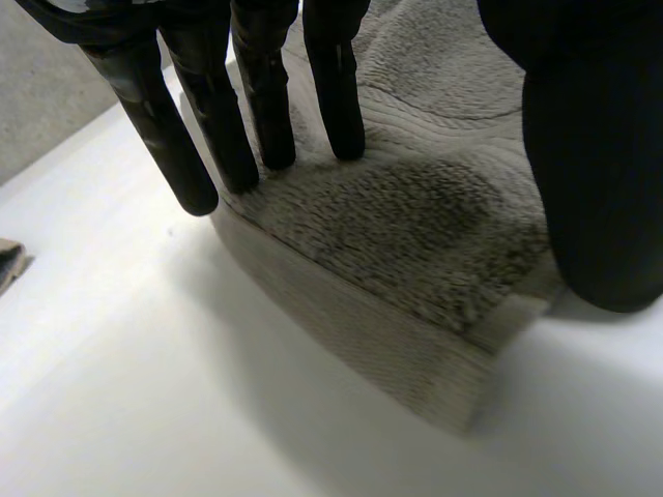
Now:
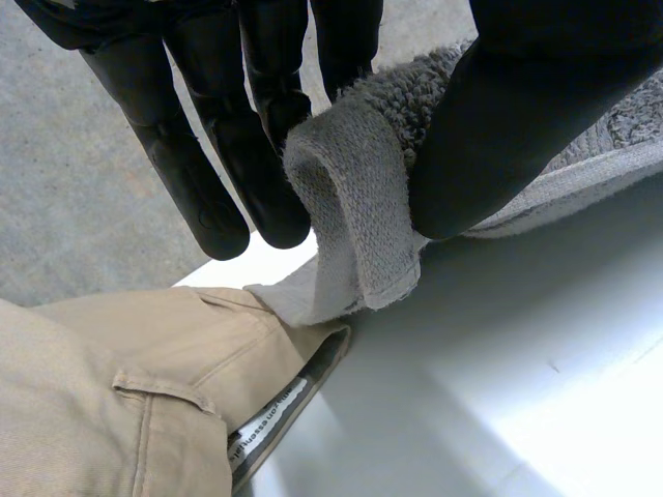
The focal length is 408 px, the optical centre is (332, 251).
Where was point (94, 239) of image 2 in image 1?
out of view
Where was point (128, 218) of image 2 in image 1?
out of view
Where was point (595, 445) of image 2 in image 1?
[168, 285]
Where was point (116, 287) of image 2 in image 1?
out of view
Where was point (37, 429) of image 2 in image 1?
out of view
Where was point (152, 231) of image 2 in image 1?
out of view
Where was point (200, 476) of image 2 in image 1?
out of view
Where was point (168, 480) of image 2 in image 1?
out of view
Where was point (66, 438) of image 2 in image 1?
out of view
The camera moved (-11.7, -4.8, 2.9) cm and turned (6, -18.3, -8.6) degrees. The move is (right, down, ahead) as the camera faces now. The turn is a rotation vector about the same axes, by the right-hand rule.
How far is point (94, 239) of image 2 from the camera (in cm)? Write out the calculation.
In image 1: out of view, so can't triangulate
Depth ≈ 56.8 cm
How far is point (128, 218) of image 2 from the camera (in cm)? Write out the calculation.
In image 1: out of view, so can't triangulate
Depth ≈ 57.8 cm
